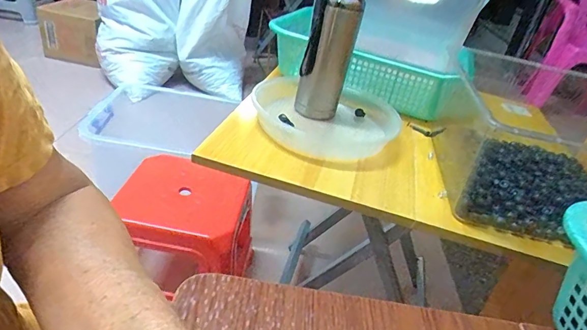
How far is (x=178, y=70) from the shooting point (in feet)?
6.250

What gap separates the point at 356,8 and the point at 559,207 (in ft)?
1.325

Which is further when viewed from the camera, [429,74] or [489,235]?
[429,74]

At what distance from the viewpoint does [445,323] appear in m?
0.331

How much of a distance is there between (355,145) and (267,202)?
27.72 inches

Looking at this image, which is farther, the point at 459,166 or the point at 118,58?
the point at 118,58

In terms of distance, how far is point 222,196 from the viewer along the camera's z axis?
2.705ft

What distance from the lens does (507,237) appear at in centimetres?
50.2

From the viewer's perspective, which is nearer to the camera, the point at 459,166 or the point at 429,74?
the point at 459,166

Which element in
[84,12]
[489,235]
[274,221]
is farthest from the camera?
[84,12]

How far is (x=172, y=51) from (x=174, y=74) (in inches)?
4.22

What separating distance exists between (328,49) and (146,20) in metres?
1.488

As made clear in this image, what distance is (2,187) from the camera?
249 millimetres

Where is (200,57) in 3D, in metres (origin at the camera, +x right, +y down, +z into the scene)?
(-0.433, -0.504, 1.894)

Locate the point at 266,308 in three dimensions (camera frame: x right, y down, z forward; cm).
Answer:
(-2.1, 11.2, 31.5)

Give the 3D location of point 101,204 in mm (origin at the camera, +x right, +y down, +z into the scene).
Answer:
(-140, 29, 296)

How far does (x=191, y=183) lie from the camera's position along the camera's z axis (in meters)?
0.864

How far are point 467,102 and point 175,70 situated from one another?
4.804 ft

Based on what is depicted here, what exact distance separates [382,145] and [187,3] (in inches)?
61.04

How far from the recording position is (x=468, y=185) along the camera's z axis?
1.829 feet

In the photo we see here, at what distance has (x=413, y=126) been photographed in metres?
0.736

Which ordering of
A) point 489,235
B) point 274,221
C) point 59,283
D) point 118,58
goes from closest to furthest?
point 59,283, point 489,235, point 274,221, point 118,58

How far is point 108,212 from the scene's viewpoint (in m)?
0.293
